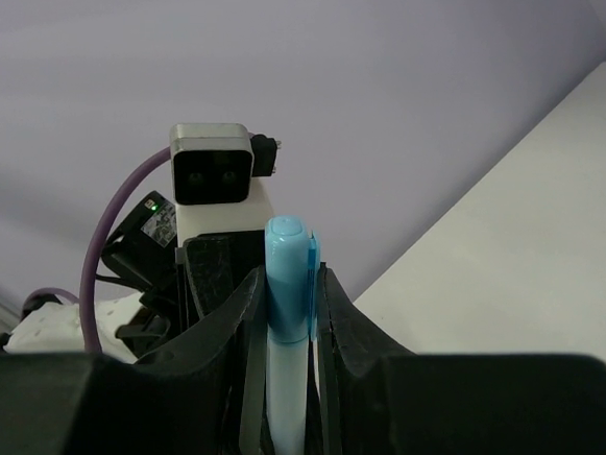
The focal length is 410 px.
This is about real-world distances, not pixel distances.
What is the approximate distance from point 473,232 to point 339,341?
55.0 cm

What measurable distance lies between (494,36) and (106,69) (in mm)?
607

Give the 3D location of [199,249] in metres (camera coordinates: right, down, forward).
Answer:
(-0.050, 0.011, 0.202)

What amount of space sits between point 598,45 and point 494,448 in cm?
88.7

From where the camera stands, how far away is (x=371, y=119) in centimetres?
67.7

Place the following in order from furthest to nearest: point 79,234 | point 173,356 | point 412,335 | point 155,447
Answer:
1. point 79,234
2. point 412,335
3. point 173,356
4. point 155,447

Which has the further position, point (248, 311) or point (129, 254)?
point (129, 254)

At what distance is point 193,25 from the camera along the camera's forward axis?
1.954 feet

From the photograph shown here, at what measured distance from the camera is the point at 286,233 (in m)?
0.128

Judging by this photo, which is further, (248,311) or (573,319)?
(573,319)

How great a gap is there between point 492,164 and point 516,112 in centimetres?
9.7

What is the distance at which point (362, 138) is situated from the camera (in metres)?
0.684

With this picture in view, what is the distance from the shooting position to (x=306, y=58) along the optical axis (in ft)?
2.084

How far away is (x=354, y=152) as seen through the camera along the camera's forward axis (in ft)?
2.261

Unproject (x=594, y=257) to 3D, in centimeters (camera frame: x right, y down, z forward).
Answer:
(29.3, 3.0, 40.7)

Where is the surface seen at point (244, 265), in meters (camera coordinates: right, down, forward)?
(-0.029, 0.019, 0.207)

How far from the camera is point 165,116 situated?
62.2 centimetres

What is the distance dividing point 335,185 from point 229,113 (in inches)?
8.17

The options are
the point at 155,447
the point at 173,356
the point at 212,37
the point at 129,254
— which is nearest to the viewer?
the point at 155,447

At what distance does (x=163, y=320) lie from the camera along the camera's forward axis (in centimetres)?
30.3

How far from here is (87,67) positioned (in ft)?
1.922

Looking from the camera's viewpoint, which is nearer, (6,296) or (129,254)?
(129,254)

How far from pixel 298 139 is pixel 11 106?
1.363 ft
